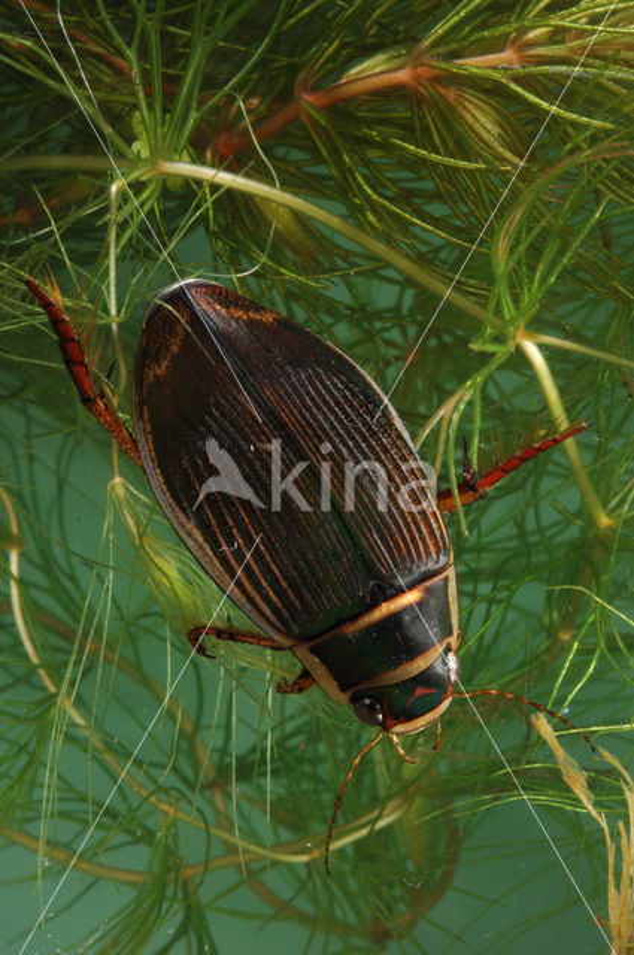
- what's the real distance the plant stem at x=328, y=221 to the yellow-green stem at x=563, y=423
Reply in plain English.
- My estimate is 2.0 cm.
